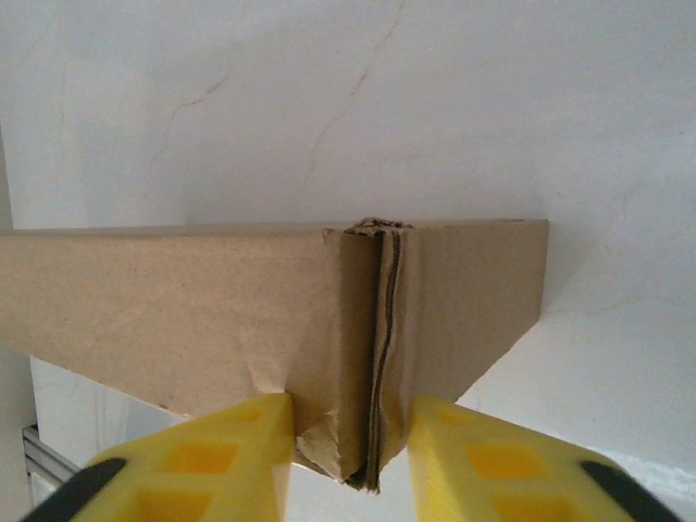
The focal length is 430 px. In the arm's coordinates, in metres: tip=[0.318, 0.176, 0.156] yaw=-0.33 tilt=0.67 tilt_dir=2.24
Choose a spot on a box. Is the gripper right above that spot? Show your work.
Box: at (164, 306)
Going straight down, the gripper lands at: (352, 413)
Gap right in the image ≈ -0.054 m
Gap up in the image ≈ 0.019 m
Image right, in the arm's axes = (cos(yaw), sin(yaw)) = (cos(-0.33), sin(-0.33)) = (0.946, -0.324)
Image up, in the arm's axes = (-sin(yaw), cos(yaw)) = (0.324, 0.946)
Move = gap right · image right + gap up · image up = -0.054 · (0.946, -0.324) + 0.019 · (0.324, 0.946) = (-0.045, 0.035) m
Target = tip + move = (0.318, 0.176) + (-0.045, 0.035) = (0.273, 0.211) m
Length of the move = √((-0.045)² + 0.035²) = 0.057 m
Lined up (within 0.02 m)? 0.057 ≥ 0.02, so no
